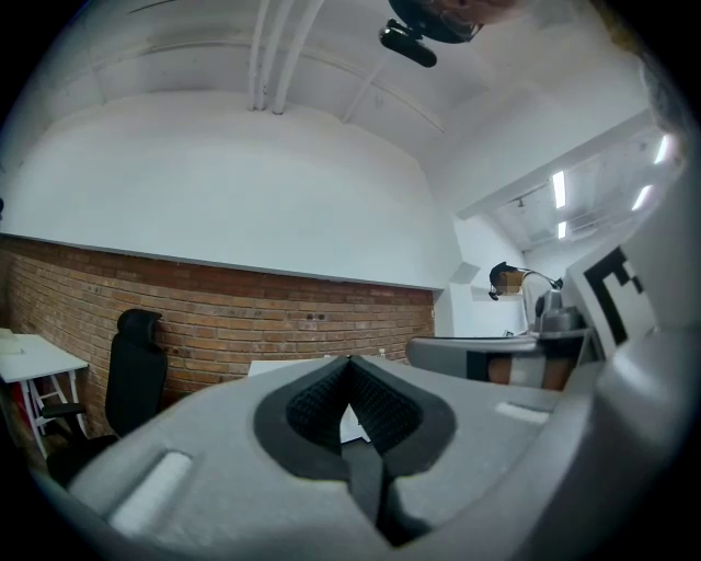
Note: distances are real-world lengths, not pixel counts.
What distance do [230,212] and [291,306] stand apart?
62.3 cm

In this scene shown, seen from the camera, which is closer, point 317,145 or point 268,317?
point 268,317

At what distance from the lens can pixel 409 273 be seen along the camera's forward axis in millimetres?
1216

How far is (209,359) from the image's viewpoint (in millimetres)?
651

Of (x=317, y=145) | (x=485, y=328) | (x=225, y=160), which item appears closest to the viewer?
(x=225, y=160)

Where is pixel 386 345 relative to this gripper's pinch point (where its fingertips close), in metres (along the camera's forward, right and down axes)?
(1.047, 0.251, 0.448)

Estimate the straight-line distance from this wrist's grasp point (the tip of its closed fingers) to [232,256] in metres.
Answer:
0.847

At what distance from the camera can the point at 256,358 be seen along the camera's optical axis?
0.768 metres

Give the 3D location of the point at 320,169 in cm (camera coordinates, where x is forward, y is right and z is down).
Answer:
(105.4, -22.0, -78.2)

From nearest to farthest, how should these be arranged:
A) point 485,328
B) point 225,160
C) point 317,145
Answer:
1. point 225,160
2. point 317,145
3. point 485,328

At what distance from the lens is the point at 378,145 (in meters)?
1.484

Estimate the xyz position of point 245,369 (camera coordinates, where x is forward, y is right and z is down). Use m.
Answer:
(0.726, -0.558, 0.489)

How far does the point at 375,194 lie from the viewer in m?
1.239

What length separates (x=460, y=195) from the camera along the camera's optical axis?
1394mm

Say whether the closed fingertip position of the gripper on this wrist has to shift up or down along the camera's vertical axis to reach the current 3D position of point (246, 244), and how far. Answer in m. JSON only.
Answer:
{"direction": "up", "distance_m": 0.220}

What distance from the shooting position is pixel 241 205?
76.3 centimetres

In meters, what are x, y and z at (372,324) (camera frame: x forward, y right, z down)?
(1.142, 0.155, 0.334)

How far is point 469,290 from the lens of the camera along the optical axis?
149.0cm

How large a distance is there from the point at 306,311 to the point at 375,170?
1.319 metres

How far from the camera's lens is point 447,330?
1322 millimetres

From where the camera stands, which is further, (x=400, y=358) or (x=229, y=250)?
(x=400, y=358)

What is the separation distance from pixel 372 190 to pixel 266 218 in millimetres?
857

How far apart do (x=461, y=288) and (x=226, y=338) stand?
1.888 m

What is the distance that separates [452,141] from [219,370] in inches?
112.89

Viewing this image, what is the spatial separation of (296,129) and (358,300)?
145.3 cm

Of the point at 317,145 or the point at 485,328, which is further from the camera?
the point at 485,328

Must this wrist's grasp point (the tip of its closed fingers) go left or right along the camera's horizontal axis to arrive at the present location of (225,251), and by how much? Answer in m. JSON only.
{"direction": "left", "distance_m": 0.623}
